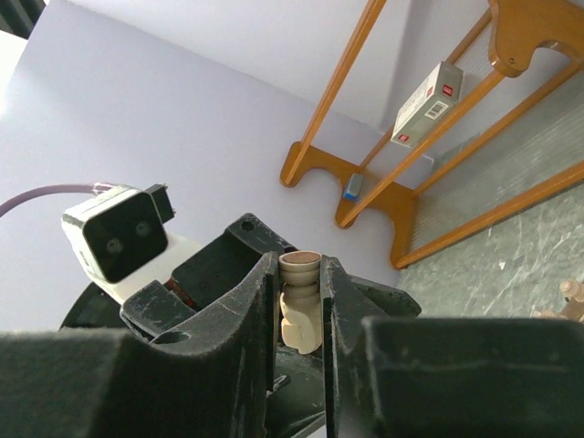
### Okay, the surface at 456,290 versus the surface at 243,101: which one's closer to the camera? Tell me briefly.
The nearer one is the surface at 456,290.

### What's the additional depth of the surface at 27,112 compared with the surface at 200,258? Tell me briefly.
That's about 21.7 inches.

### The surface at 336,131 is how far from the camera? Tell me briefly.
It's about 33.8 inches away.

